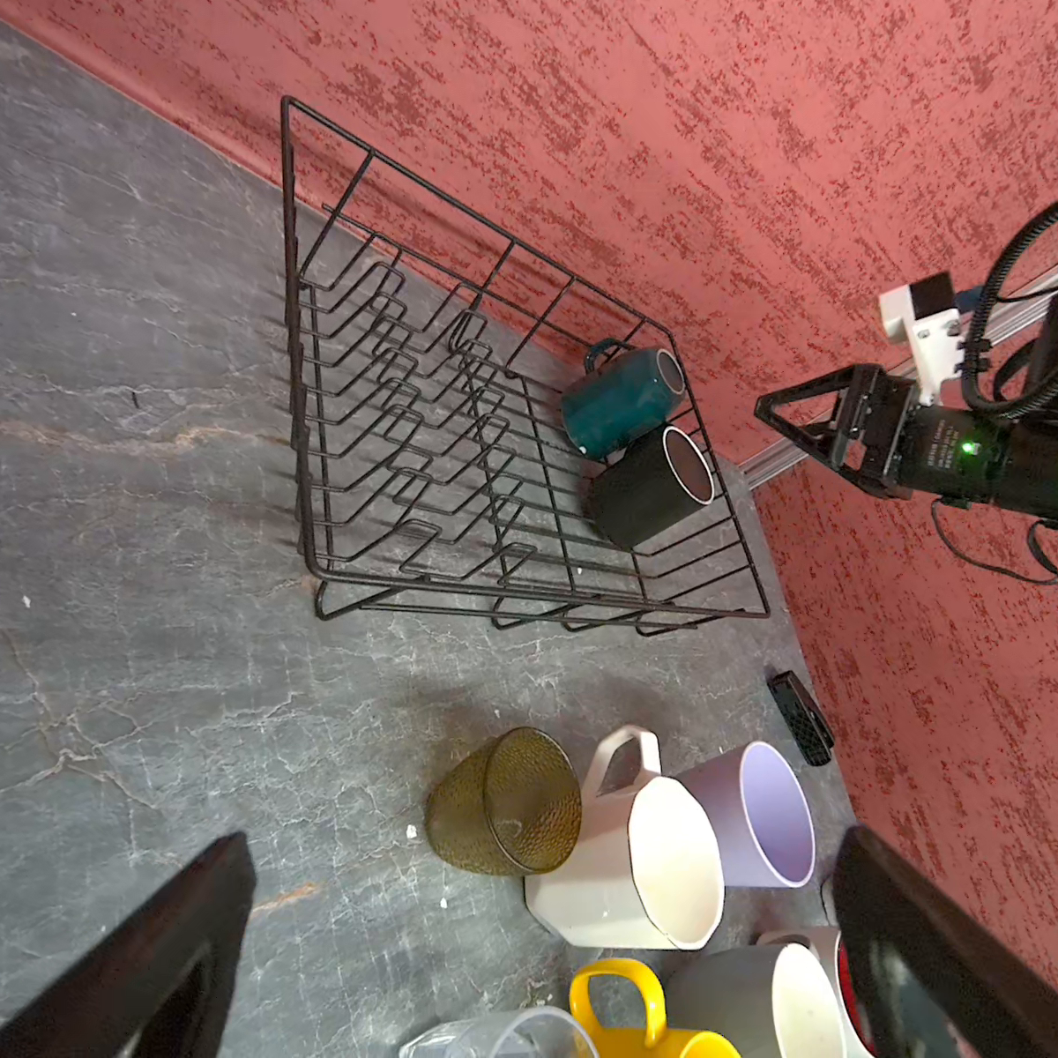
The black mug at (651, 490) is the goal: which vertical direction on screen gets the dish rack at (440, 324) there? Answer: down
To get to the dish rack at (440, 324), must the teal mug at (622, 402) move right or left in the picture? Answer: left
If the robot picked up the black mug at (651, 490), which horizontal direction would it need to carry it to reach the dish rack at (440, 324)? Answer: left
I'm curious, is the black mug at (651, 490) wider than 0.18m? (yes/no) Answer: No.
